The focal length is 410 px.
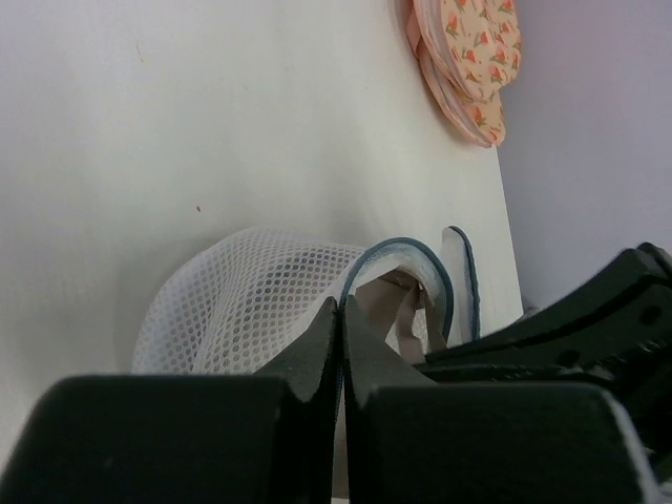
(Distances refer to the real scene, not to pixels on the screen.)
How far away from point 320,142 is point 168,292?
195 mm

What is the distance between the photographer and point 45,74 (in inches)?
8.00

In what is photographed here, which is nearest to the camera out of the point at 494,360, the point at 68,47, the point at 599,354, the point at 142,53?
the point at 599,354

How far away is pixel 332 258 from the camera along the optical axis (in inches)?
7.24

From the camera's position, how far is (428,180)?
0.487 m

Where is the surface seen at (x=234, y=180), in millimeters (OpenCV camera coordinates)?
(-73, -51, 281)

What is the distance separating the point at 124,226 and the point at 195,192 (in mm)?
50

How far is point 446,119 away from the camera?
0.543m

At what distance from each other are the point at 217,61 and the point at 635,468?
1.019ft

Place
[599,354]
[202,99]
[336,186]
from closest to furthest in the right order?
[599,354]
[202,99]
[336,186]

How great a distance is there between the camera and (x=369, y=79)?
418 mm

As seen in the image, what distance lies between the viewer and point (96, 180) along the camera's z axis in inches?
8.47

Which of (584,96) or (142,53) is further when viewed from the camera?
(584,96)

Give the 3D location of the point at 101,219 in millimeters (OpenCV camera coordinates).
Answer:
(-127, -18, 215)

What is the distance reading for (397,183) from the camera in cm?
43.4

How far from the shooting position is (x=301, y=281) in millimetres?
180

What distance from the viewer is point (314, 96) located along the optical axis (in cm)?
35.2

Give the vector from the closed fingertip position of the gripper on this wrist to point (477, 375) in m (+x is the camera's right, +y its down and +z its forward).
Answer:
(0.062, 0.035, 0.033)

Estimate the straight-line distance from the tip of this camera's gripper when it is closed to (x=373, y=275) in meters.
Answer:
0.023

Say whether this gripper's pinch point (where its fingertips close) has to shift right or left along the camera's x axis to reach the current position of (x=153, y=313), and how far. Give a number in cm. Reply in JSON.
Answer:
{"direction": "left", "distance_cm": 9.4}

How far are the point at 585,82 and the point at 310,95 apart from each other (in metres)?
0.521

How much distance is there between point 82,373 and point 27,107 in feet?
0.432

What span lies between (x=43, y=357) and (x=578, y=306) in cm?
24.3

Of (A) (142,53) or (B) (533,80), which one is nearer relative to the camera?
(A) (142,53)

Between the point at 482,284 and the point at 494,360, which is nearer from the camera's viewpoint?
the point at 494,360

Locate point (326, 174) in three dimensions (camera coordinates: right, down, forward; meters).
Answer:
(-0.014, -0.068, 0.352)

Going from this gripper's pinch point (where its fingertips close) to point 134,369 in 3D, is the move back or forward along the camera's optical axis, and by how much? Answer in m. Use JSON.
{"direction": "forward", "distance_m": 0.057}
